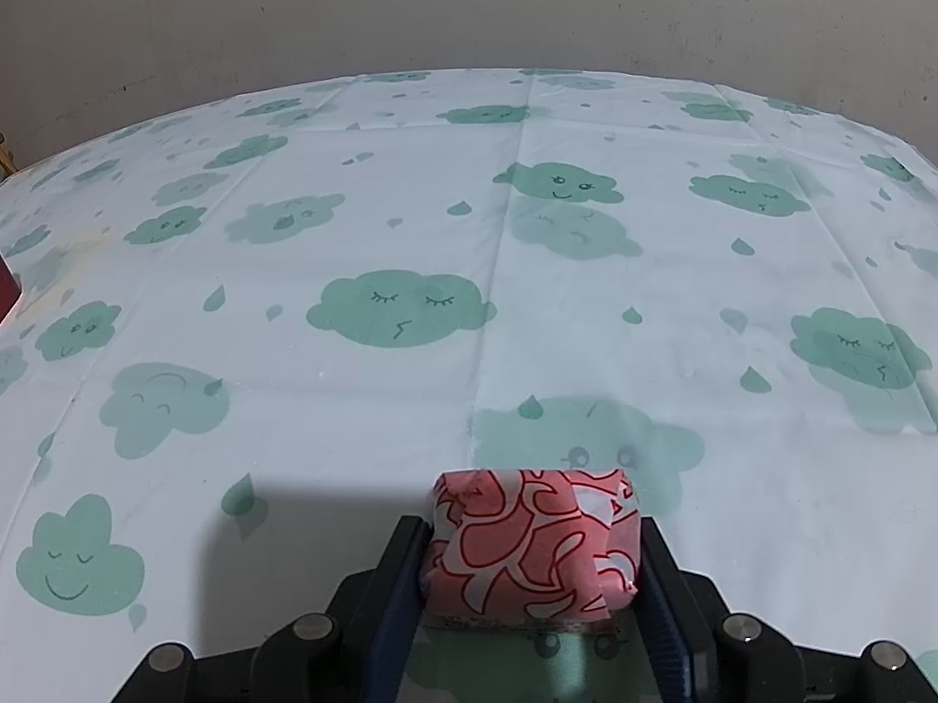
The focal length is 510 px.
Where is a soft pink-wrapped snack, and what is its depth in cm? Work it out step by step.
Position in the image: (533, 544)
Edges: (429, 550), (640, 550)
Size in pixels = 640 - 429 = 211 px
Physical size ≈ 4.4 cm
Distance = focal length × physical size / size in pixels = 510 × 4.4 / 211 = 10.6 cm
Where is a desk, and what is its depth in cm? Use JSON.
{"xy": [450, 236], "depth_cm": 21.6}
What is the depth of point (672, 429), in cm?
15.0
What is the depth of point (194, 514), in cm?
12.9
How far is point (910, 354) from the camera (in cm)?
17.3
